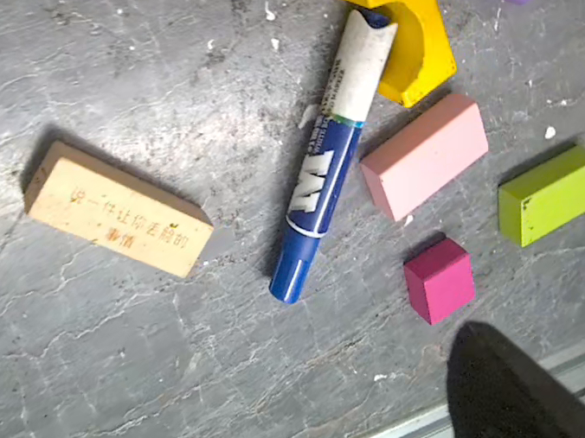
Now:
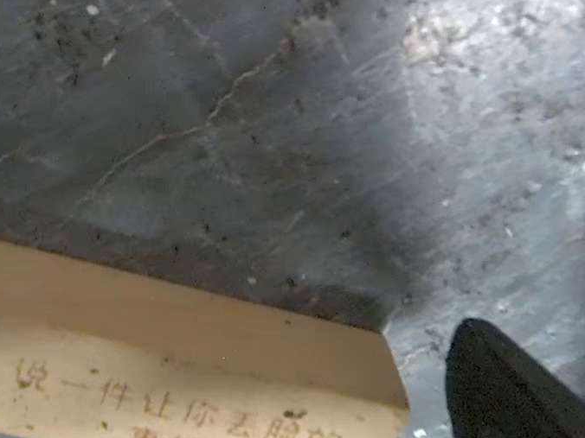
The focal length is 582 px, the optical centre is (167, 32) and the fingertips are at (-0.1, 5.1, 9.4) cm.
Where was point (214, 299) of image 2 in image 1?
[142, 181]
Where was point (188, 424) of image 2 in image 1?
[132, 227]
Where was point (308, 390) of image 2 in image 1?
[180, 214]
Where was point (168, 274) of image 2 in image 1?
[125, 168]
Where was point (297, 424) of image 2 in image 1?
[173, 231]
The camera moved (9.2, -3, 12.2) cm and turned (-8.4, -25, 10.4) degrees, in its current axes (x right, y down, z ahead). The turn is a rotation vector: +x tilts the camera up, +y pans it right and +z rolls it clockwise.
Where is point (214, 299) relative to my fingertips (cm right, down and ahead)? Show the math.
Match in image 1: (142, 181)
Lens distortion: small
With the camera's turn undone = (142, 181) rotated by (8.4, 25, -10.4) degrees = (427, 79)
Disparity in y = 79 − 299 = -220 px
Pixels from centre = 79 − 32 = 47 px
Depth = (focal length × move down − pixels from centre × move ahead) / disparity = (582 × (-3) − 47 × 12.2) / (-220) = (-1746 − 573.4) / (-220) = -2319.4 / (-220) = 10.5 cm
Right of the camera ≈ 0.8 cm
Down from the camera ≈ 4.5 cm
Offset = (right, down, depth) − fingertips = (0.8, 4.5, 10.5) − (-0.1, 5.1, 9.4) = (0.9, -0.6, 1.1) cm
Between the fingers? maybe
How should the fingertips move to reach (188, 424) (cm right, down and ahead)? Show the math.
Match in image 1: (132, 227)
Lens distortion: small
With the camera's turn undone = (132, 227) rotated by (8.4, 25, -10.4) degrees = (423, 126)
Disparity in y = 126 − 424 = -298 px
Pixels from centre = 126 − 32 = 94 px
Depth = (focal length × move down − pixels from centre × move ahead) / disparity = (582 × (-3) − 94 × 12.2) / (-298) = (-1746 − 1146.8) / (-298) = -2892.8 / (-298) = 9.7 cm
Right of the camera ≈ 0.3 cm
Down from the camera ≈ 6.2 cm
Offset = (right, down, depth) − fingertips = (0.3, 6.2, 9.7) − (-0.1, 5.1, 9.4) = (0.4, 1.1, 0.3) cm
Between the fingers? maybe
